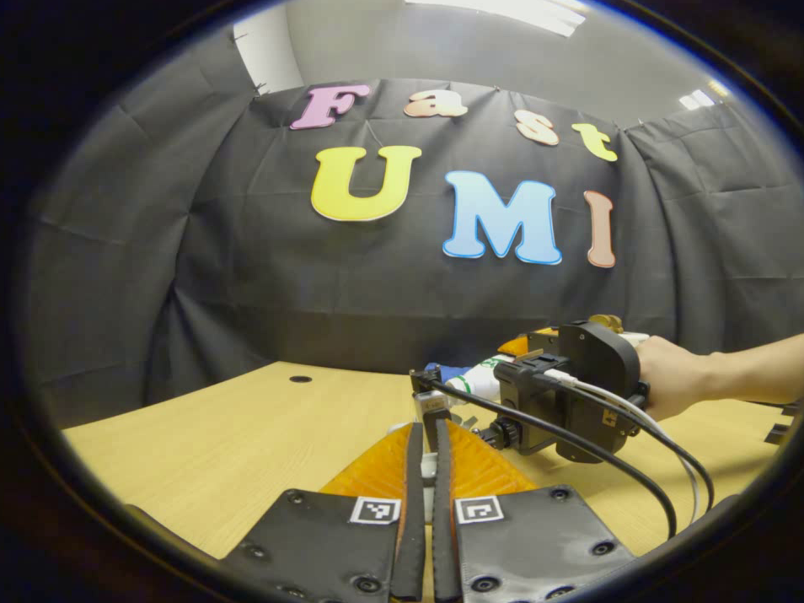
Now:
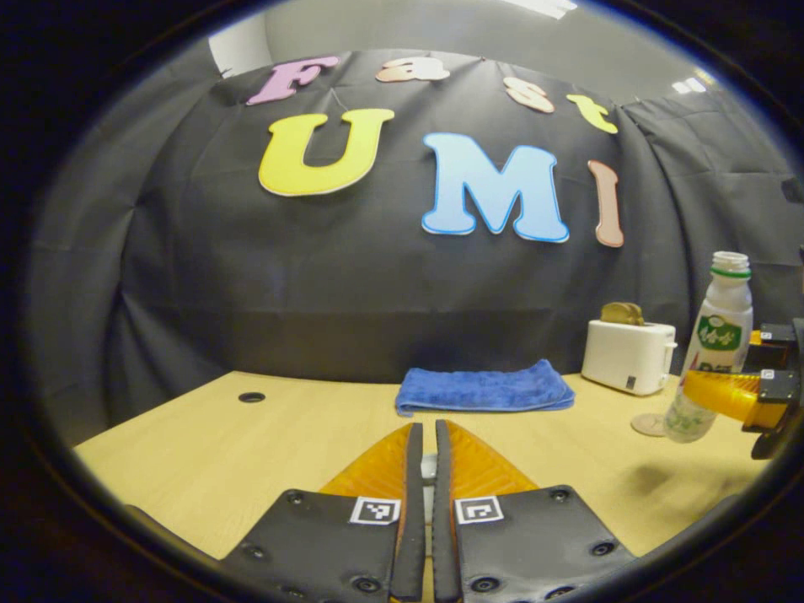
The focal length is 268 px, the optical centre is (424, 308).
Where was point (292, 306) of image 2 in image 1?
[338, 308]
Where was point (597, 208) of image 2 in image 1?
[590, 234]
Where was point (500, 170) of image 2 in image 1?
[506, 204]
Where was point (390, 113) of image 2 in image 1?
[418, 151]
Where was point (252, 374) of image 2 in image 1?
[294, 364]
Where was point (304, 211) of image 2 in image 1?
[349, 232]
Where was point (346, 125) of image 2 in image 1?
[382, 160]
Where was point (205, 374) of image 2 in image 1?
[250, 362]
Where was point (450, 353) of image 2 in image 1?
[461, 351]
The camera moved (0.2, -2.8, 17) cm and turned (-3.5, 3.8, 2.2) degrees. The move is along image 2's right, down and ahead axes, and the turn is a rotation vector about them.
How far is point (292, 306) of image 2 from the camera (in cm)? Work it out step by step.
Same point in image 1: (338, 308)
Lens distortion: too large to triangulate
Estimated depth ≈ 56.0 cm
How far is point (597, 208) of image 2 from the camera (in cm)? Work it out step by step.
Same point in image 1: (590, 234)
Lens distortion: too large to triangulate
Estimated depth ≈ 65.5 cm
